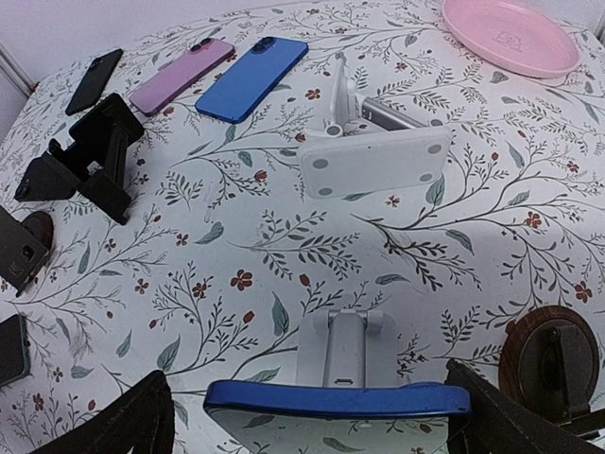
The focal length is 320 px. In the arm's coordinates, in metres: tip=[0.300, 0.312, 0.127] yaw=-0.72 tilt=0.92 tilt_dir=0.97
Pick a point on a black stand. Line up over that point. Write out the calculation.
Black stand: at (108, 127)
Going straight down, the gripper lands at: (307, 390)
Gap right in the picture ~ -0.219 m
Gap up in the picture ~ 0.230 m
Picture right, in the arm's axes = (cos(yaw), sin(yaw)) = (cos(-0.72), sin(-0.72)) = (0.752, -0.659)
Picture up, in the arm's axes = (-sin(yaw), cos(yaw)) = (0.659, 0.752)
Move = gap right * picture right + gap up * picture up = -0.219 * (0.752, -0.659) + 0.230 * (0.659, 0.752) = (-0.013, 0.317) m
New position = tip + move = (0.300, 0.312) + (-0.013, 0.317) = (0.287, 0.629) m
Length of the move = sqrt((-0.013)**2 + 0.317**2) = 0.317 m
Lined up to begin with (within 0.02 m)? 0.317 >= 0.02, so no
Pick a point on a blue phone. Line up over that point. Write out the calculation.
Blue phone: at (255, 75)
Going straight down, the gripper lands at: (307, 390)
Gap right in the picture ~ -0.068 m
Gap up in the picture ~ 0.306 m
Picture right, in the arm's axes = (cos(yaw), sin(yaw)) = (cos(-0.72), sin(-0.72)) = (0.752, -0.659)
Picture up, in the arm's axes = (-sin(yaw), cos(yaw)) = (0.659, 0.752)
Move = gap right * picture right + gap up * picture up = -0.068 * (0.752, -0.659) + 0.306 * (0.659, 0.752) = (0.151, 0.275) m
New position = tip + move = (0.300, 0.312) + (0.151, 0.275) = (0.451, 0.587) m
Length of the move = sqrt(0.151**2 + 0.275**2) = 0.314 m
Lined up to begin with (within 0.02 m)? 0.314 >= 0.02, so no
